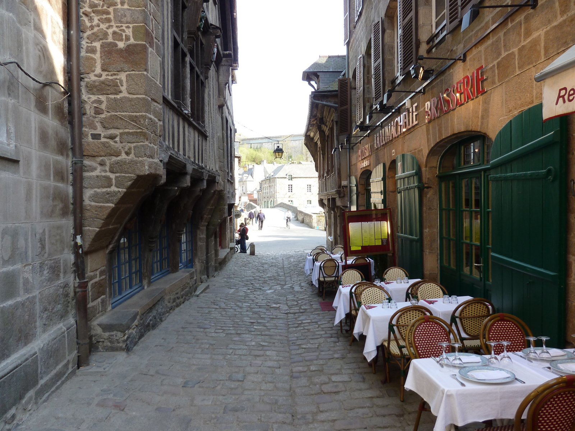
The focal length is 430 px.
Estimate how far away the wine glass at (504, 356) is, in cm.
309.0
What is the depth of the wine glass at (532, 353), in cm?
311.9
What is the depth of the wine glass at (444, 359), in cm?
315.4
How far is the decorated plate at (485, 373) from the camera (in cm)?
287.1
